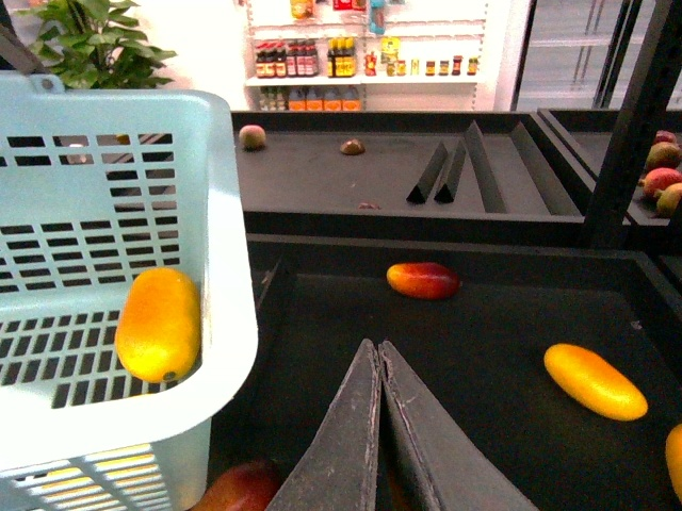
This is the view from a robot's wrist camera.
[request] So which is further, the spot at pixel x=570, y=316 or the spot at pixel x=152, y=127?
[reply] the spot at pixel x=570, y=316
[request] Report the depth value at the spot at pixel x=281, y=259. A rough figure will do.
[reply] 79 cm
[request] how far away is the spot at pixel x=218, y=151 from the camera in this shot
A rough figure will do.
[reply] 27 cm
